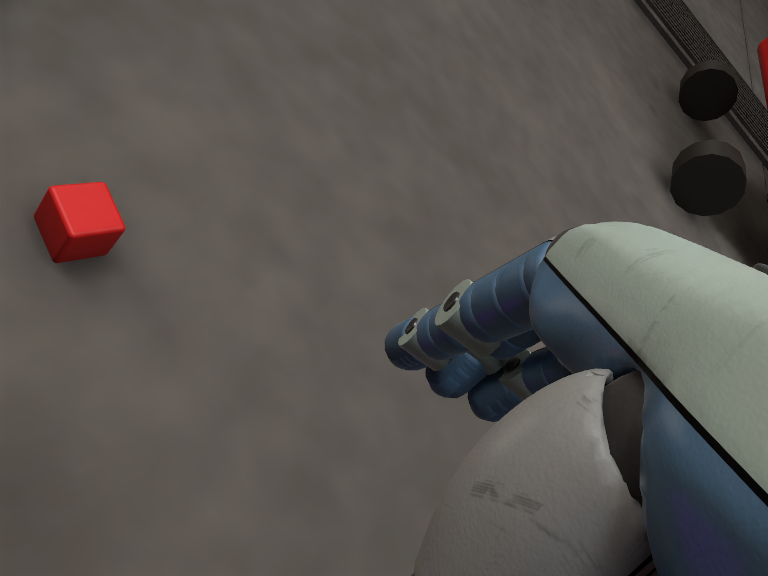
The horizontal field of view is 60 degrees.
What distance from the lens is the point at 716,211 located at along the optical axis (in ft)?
3.81

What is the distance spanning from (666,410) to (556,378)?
10.1 centimetres

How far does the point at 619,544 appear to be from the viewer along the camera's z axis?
71 millimetres

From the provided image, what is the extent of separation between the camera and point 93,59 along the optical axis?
0.48 metres

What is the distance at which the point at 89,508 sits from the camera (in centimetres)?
34.7

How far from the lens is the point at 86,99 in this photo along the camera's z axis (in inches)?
18.23

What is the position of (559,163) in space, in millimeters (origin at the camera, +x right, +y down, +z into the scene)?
(248, -176, 935)

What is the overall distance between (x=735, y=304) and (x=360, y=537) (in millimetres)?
414

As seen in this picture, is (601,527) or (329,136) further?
(329,136)

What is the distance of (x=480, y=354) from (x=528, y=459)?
0.08m

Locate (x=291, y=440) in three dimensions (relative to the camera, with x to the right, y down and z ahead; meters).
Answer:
(-0.062, 0.103, 0.445)

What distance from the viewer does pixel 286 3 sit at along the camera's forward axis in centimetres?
67.6

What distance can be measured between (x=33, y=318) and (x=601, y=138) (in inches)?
37.17

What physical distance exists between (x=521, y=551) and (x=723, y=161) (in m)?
1.20

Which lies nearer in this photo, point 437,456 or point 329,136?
point 437,456

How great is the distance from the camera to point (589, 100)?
113.5cm

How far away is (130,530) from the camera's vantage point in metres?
0.35

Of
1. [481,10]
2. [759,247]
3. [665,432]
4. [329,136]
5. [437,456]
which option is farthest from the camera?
[759,247]

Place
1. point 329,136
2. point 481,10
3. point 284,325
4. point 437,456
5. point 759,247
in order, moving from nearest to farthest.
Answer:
1. point 284,325
2. point 437,456
3. point 329,136
4. point 481,10
5. point 759,247

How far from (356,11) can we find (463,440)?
50.1 centimetres

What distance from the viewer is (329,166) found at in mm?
602

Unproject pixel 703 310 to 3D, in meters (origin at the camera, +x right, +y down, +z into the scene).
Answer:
(0.035, 0.002, 0.072)
